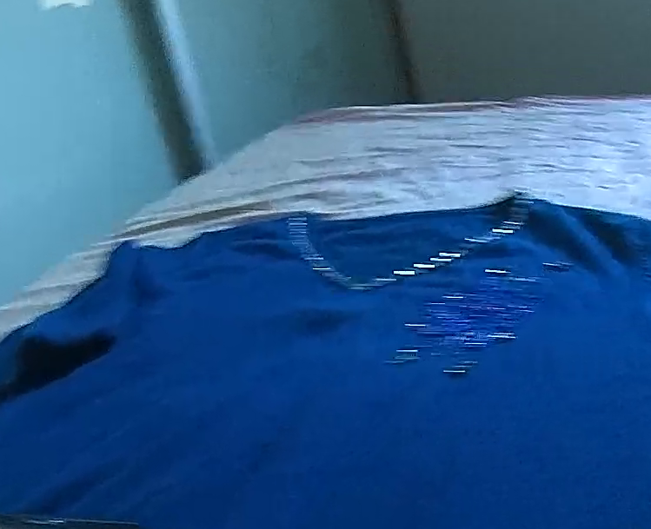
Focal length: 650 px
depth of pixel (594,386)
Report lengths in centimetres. about 25.6 centimetres
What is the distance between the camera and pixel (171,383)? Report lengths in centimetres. about 35.4 centimetres
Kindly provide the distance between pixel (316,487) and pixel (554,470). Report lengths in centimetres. about 9.3 centimetres
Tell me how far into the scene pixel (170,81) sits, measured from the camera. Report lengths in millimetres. about 1162 millimetres
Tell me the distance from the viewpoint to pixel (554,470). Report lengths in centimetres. about 21.9 centimetres
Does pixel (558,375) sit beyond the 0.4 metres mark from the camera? no
